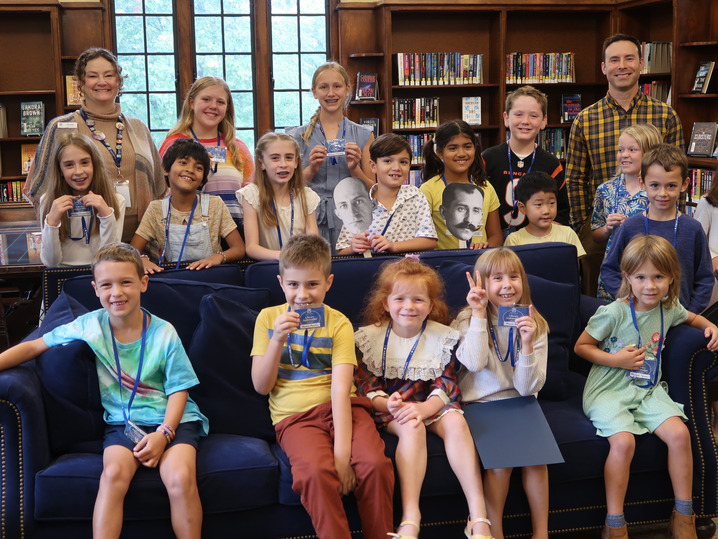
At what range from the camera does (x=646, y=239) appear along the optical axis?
2249 millimetres

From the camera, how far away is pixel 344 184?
9.24 ft

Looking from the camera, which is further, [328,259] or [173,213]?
[173,213]

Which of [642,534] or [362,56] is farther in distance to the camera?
[362,56]

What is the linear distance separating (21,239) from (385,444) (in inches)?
117

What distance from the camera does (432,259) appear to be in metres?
2.63

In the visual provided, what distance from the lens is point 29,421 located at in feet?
6.40

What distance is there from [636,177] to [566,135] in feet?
10.9

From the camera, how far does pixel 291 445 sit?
2.02 metres

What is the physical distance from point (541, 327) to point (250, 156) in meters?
1.84

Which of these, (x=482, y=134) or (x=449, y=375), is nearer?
(x=449, y=375)

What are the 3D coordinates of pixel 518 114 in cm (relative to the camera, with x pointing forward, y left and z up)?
(323, -74, 73)

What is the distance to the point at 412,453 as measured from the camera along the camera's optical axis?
2.01 meters

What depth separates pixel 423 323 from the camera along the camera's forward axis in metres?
2.27

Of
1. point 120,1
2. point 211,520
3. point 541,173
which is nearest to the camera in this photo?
point 211,520

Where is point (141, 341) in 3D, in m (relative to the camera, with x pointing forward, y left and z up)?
(2.11, 0.66, -0.22)

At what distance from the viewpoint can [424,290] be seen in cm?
218

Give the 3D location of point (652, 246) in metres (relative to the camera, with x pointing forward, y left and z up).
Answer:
(2.22, -0.94, 0.08)

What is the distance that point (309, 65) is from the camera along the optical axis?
598cm

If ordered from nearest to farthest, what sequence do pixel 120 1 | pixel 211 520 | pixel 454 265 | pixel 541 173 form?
pixel 211 520 → pixel 454 265 → pixel 541 173 → pixel 120 1

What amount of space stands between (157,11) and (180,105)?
774 millimetres

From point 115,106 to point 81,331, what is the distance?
4.90 feet

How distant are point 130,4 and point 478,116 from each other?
304 cm
